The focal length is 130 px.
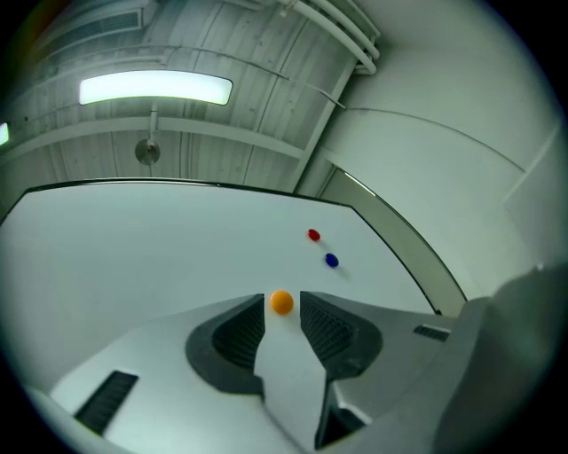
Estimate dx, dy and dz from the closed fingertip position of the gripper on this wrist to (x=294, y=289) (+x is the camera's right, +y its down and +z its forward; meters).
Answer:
(0.006, 0.037, 0.070)

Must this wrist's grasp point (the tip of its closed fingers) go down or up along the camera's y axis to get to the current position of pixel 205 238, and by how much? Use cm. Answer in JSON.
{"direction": "up", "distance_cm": 3.6}

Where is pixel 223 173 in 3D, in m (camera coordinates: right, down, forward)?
(-0.701, -0.614, 1.407)

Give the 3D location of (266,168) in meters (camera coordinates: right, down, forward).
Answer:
(-0.220, -0.732, 1.612)

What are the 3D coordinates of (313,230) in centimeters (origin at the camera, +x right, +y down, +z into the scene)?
(6.5, 1.0, 29.0)

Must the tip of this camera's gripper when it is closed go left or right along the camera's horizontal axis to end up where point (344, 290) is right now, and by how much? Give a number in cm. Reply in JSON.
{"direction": "right", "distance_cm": 9.9}

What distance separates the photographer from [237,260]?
0.589 ft

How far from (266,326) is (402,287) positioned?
15.48 inches

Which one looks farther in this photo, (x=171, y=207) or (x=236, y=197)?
(x=236, y=197)

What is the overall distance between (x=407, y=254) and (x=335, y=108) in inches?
69.51

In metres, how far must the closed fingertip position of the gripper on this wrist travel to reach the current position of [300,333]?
0.081

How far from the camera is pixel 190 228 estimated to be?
0.183 meters

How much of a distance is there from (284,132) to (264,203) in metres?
1.462

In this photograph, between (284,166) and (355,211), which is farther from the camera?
(284,166)

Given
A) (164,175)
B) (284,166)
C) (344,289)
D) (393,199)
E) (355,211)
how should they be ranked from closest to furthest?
1. (344,289)
2. (355,211)
3. (393,199)
4. (164,175)
5. (284,166)

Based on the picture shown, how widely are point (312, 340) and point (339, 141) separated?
65.49 inches

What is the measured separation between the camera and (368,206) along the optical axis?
4.044ft

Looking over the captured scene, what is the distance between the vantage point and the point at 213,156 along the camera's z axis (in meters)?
1.215

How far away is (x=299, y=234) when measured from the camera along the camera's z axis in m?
0.281

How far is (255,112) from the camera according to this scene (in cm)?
107.9

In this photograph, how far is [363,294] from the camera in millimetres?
219

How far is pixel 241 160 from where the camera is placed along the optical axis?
1.403 metres

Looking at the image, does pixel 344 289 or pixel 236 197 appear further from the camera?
pixel 236 197

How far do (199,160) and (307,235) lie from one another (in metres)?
1.467

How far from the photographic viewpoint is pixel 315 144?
55.50 inches

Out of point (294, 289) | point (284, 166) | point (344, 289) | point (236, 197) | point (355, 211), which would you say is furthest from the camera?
point (284, 166)

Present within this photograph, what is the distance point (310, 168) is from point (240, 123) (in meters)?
1.001
